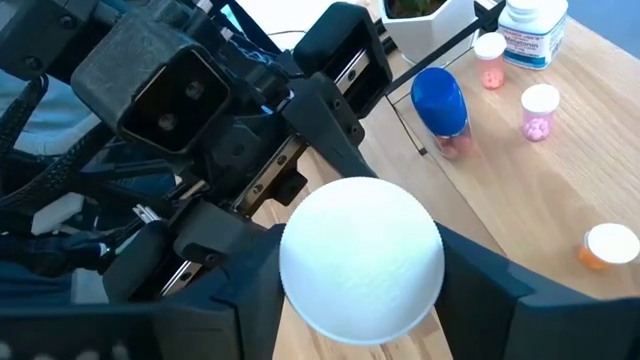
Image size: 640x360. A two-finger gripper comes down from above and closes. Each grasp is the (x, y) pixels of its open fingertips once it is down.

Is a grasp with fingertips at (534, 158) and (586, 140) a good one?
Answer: No

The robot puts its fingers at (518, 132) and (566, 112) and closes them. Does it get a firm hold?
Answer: Yes

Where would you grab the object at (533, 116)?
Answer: [[507, 116], [570, 116]]

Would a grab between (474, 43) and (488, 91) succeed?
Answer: Yes

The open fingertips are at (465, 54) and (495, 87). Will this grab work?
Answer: Yes

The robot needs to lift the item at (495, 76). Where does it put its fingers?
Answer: [[471, 43], [515, 84]]

